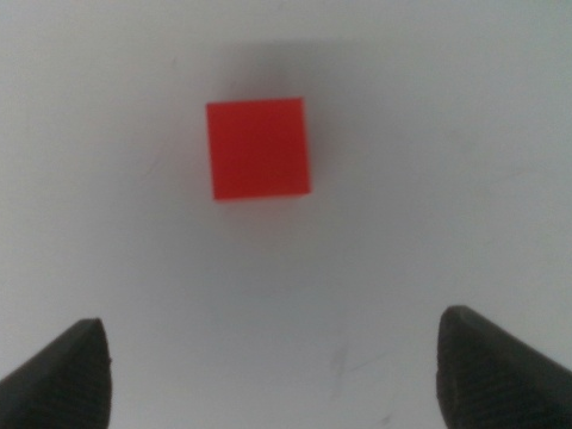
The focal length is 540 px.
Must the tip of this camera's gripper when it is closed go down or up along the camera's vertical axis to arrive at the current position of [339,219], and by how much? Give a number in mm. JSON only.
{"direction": "up", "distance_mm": 28}

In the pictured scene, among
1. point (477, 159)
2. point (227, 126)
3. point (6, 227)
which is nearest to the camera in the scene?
point (227, 126)

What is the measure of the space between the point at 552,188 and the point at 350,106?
0.415 feet

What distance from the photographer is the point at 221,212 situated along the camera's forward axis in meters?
0.309

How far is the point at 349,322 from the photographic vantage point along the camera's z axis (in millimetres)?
312

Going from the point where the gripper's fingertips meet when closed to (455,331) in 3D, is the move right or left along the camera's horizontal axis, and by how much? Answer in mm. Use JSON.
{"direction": "right", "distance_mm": 35}

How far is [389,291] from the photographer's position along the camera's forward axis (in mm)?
315

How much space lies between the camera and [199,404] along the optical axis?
304mm

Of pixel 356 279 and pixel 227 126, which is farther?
pixel 356 279

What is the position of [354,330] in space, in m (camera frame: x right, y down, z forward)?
(0.039, 0.067, 0.312)

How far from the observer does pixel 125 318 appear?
30.2 centimetres

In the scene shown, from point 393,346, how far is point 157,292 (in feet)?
0.454

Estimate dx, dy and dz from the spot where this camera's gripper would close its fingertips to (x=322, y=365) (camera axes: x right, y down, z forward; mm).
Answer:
(22, 55, 190)

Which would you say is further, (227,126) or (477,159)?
(477,159)

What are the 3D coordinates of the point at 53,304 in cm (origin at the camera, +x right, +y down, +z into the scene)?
(-13.1, 5.1, 29.9)

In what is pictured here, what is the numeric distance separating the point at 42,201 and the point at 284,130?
14.6 centimetres

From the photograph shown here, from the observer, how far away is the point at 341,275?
313 mm

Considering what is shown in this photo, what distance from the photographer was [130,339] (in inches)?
11.90

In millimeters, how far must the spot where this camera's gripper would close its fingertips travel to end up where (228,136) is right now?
161

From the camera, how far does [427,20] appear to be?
32.6 centimetres

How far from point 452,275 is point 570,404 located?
0.245 metres

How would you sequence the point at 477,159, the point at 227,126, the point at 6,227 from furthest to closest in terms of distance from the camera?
the point at 477,159, the point at 6,227, the point at 227,126

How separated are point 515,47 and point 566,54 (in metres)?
0.031

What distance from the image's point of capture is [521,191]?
12.68 inches

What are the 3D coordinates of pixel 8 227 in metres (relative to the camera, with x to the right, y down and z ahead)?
(-0.156, 0.007, 0.298)

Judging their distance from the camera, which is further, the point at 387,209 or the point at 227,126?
the point at 387,209

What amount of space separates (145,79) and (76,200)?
0.264ft
